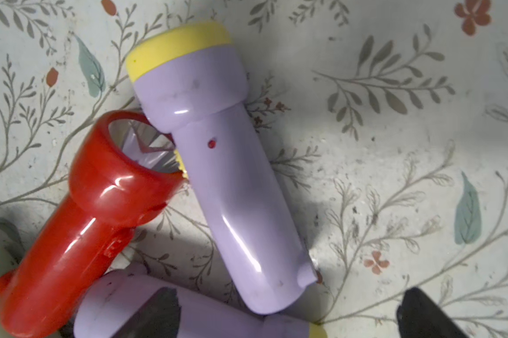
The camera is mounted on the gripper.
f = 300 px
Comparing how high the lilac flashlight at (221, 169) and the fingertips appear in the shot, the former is higher.
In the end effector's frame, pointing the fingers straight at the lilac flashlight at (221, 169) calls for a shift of 3.0 cm left and 2.2 cm up.
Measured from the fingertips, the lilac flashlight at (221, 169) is 5.6 cm away.
